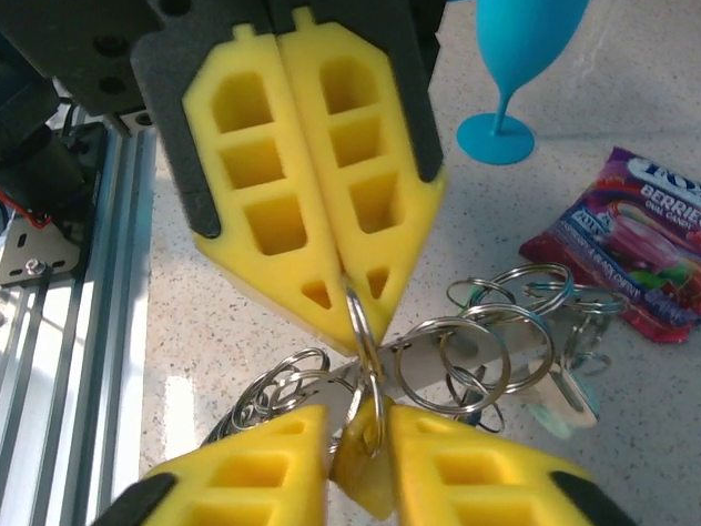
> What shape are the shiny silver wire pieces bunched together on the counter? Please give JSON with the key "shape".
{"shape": "circular"}
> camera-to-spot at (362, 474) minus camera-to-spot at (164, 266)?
about -26.6 centimeters
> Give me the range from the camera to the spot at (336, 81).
about 8.8 centimeters
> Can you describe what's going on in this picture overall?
Yellow gripper fingers are at a bunch of silver metal rings on a pale speckled countertop. A blue goblet and a purple and red candy bag sit to the right. Metal rails and black machine parts run along the left side.
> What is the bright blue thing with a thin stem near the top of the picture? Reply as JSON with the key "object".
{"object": "goblet"}
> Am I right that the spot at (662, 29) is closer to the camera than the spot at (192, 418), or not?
no
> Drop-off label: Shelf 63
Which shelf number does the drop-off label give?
The label gives shelf 63.
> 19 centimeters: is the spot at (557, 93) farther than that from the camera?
yes
